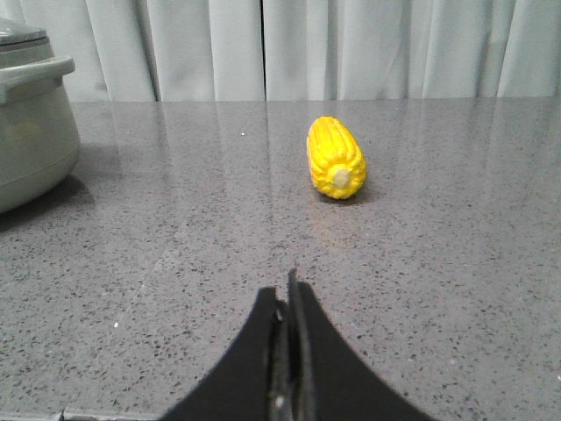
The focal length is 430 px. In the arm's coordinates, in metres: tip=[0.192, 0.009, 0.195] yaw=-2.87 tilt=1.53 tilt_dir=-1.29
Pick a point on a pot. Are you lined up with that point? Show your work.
Pot: at (39, 139)
Going straight down, the gripper lands: below the image
Offset right in the image: about -0.204 m
Offset up in the image: about 0.255 m
Image right, in the arm's axes = (cos(yaw), sin(yaw)) = (cos(-2.87), sin(-2.87)) = (-0.963, -0.268)
Image up, in the arm's axes = (-sin(yaw), cos(yaw)) = (0.268, -0.963)
Move = offset right * image right + offset up * image up = -0.204 * (-0.963, -0.268) + 0.255 * (0.268, -0.963) = (0.265, -0.191) m
Goal = tip + move = (0.192, 0.009) + (0.265, -0.191) = (0.457, -0.182) m
Distance to move = sqrt(0.265^2 + (-0.191)^2) = 0.327 m
Lined up (within 0.02 m)? 0.327 >= 0.02, so no
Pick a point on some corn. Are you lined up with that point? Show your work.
Corn: at (336, 160)
Going straight down, the gripper lands: below the image
Offset right in the image: about 0.041 m
Offset up in the image: about 0.247 m
Image right, in the arm's axes = (cos(yaw), sin(yaw)) = (cos(-2.87), sin(-2.87)) = (-0.963, -0.268)
Image up, in the arm's axes = (-sin(yaw), cos(yaw)) = (0.268, -0.963)
Move = offset right * image right + offset up * image up = 0.041 * (-0.963, -0.268) + 0.247 * (0.268, -0.963) = (0.027, -0.249) m
Goal = tip + move = (0.192, 0.009) + (0.027, -0.249) = (0.219, -0.240) m
Distance to move = sqrt(0.027^2 + (-0.249)^2) = 0.250 m
Lined up (within 0.02 m)? 0.250 >= 0.02, so no
